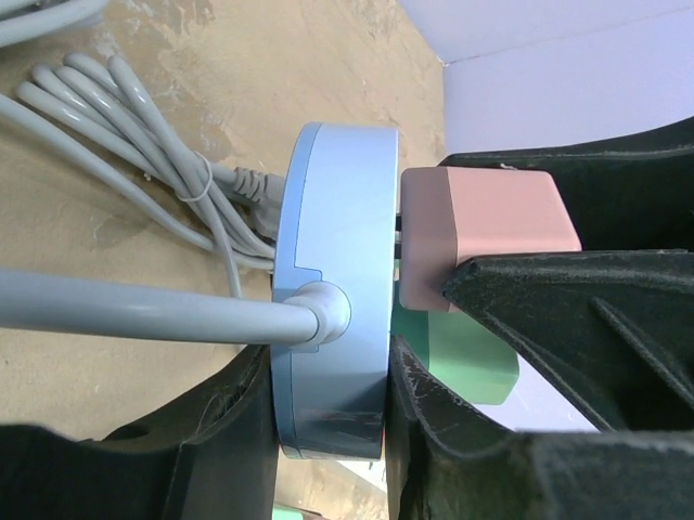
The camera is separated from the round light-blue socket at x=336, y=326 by 103 mm.
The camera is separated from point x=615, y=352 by 121 mm.
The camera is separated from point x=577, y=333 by 118 mm.
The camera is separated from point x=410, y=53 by 620 mm.
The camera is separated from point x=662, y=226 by 157 mm.
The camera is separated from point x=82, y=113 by 208 mm.
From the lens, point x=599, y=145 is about 145 mm away.
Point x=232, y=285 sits 279 mm from the camera.
